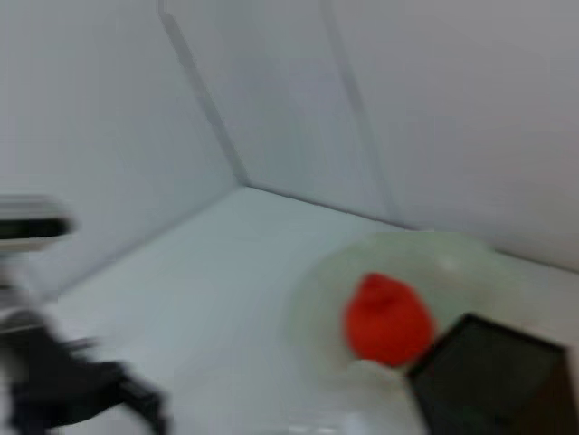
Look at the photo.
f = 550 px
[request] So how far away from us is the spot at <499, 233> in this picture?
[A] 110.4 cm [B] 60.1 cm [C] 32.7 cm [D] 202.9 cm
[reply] B
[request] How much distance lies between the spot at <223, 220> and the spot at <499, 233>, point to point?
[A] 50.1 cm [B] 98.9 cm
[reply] A
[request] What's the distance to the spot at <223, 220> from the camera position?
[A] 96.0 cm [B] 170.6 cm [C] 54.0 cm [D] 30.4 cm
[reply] A
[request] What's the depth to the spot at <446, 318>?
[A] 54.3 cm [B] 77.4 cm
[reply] A
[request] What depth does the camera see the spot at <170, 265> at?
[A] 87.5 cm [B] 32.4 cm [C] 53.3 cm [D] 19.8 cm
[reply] A
